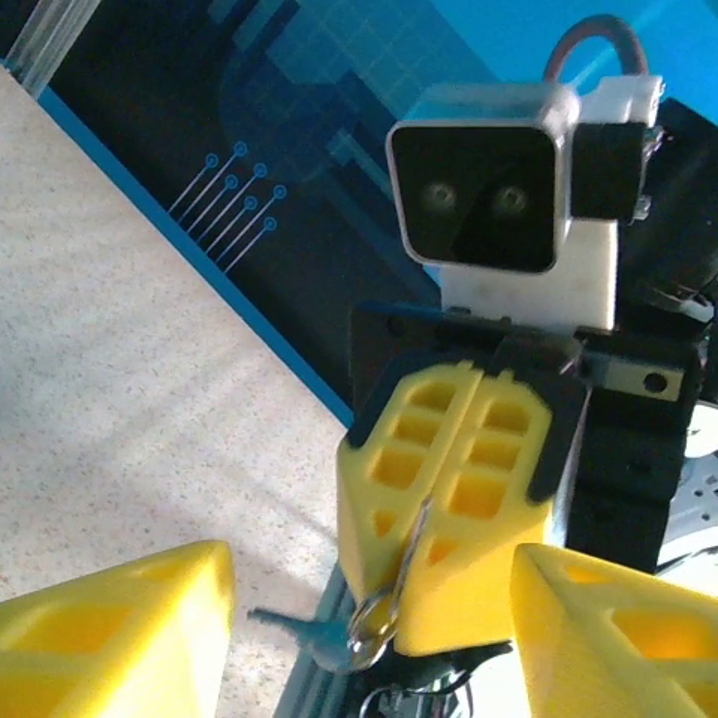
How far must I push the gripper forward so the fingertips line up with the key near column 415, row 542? 2.0cm.
